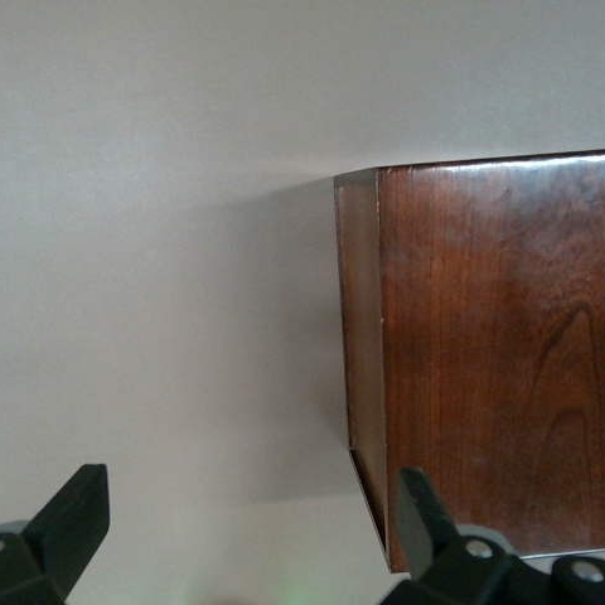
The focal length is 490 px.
The end effector reaches the box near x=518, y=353 with its fingertips after moving 19.7 centimetres to the right, 0.7 centimetres up and 22.3 centimetres forward.
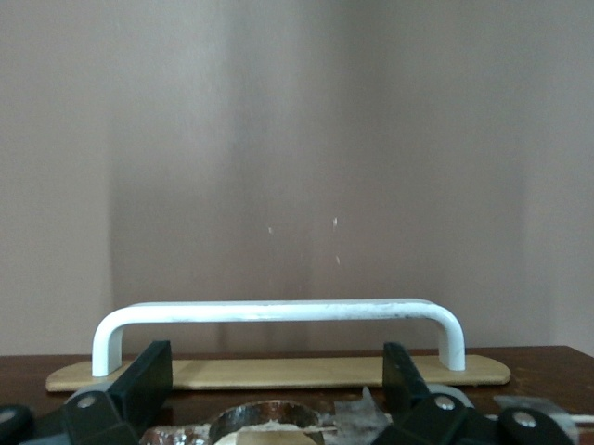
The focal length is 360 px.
The end effector reaches the handle near x=278, y=311 with its fingertips after moving 0.0 centimetres to the right, 2.0 centimetres up and 1.1 centimetres forward.
